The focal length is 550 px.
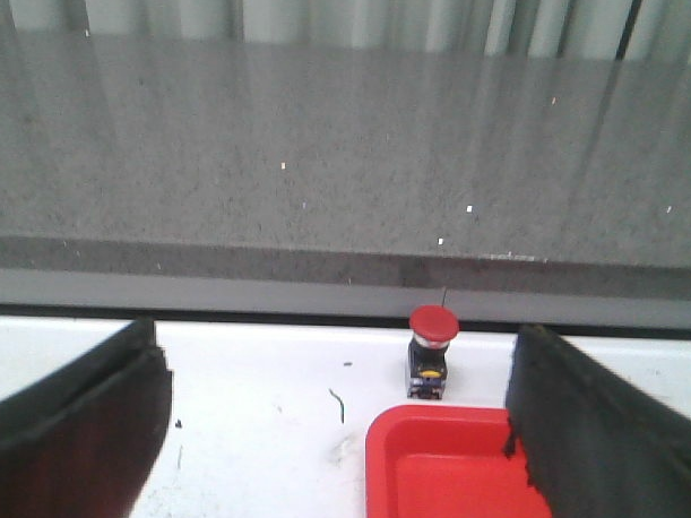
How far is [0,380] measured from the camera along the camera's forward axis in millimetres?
465

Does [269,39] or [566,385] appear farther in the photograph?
[269,39]

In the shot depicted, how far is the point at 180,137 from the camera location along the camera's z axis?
640 millimetres

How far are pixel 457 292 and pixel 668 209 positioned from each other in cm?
23.6

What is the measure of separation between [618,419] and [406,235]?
420 mm

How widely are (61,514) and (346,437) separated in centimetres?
37.9

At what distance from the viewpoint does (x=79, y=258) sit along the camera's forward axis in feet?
1.59

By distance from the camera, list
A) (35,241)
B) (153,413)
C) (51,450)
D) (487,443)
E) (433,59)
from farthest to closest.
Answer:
(433,59), (35,241), (487,443), (153,413), (51,450)

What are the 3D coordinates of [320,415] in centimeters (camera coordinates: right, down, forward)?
(-2.0, 12.5, 45.2)

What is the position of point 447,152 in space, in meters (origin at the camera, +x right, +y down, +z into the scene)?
(0.118, -0.124, 0.641)

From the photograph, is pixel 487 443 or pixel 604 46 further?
pixel 604 46

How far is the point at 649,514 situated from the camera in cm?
7.2

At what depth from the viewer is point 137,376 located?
0.303 feet

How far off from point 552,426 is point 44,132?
0.68 metres

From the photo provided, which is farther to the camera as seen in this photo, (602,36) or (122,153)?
(602,36)

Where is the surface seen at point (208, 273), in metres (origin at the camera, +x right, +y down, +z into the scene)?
(-0.121, 0.012, 0.492)

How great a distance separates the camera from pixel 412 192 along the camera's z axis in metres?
0.56

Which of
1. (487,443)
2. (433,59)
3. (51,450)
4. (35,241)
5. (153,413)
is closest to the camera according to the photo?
(51,450)

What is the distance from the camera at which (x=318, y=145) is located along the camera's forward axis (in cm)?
64.0

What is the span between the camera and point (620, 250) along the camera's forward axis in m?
0.49

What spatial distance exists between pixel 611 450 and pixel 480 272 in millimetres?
412

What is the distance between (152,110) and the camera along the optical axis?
2.309ft
